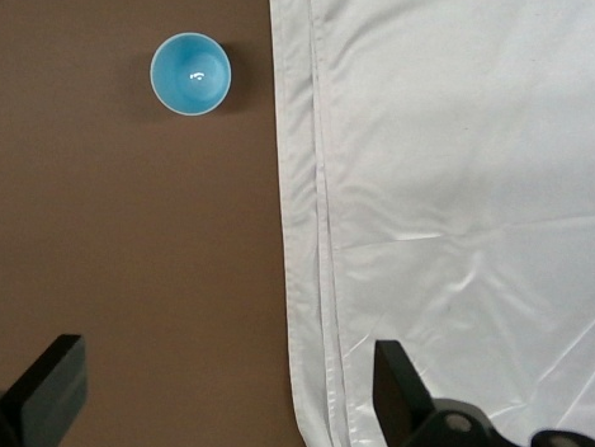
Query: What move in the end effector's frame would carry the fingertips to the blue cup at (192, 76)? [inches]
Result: Measured from the fingertips in the gripper's frame, the blue cup at (192, 76) lies 2.6 inches left, 5.5 inches up and 15.4 inches forward.
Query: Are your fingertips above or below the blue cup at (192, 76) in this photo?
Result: In the photo, the fingertips are below the blue cup at (192, 76).
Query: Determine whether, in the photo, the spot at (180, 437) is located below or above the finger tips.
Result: In the photo, the spot at (180, 437) is below the finger tips.
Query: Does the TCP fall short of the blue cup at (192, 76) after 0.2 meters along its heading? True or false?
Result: True.
